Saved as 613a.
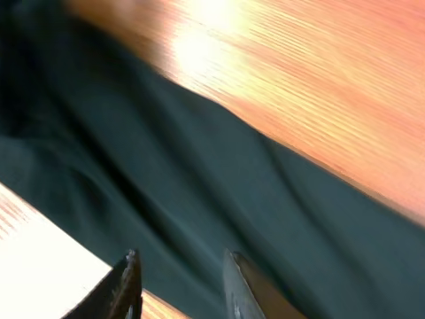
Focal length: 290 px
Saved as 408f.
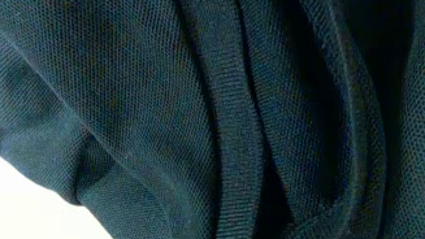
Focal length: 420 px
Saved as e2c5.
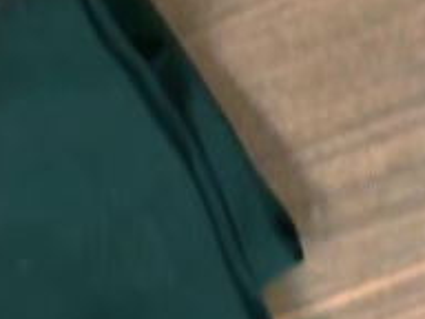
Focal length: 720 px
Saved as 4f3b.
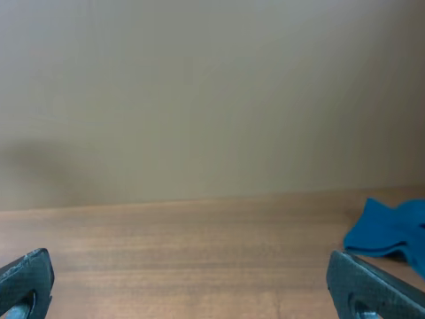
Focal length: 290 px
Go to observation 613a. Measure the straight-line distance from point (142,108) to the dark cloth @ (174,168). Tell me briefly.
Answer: ~5.3 cm
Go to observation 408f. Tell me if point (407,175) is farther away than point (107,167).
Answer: No
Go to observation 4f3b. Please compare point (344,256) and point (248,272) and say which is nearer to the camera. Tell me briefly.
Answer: Should be point (344,256).
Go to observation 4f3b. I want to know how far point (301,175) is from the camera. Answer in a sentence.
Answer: It's 63.0 cm away.
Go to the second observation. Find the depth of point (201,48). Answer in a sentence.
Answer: I'd estimate 10.9 cm.
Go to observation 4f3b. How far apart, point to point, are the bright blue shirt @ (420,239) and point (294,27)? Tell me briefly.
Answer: Estimated: 40.0 cm.
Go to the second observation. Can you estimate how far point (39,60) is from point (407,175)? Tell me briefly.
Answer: Roughly 9.6 cm.
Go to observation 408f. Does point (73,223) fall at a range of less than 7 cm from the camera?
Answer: No
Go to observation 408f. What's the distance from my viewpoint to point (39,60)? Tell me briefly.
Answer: Estimated at 11.4 cm.
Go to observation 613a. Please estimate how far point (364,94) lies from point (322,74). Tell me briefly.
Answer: approx 2.8 cm
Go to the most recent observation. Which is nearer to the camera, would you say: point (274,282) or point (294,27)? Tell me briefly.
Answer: Going with point (274,282).
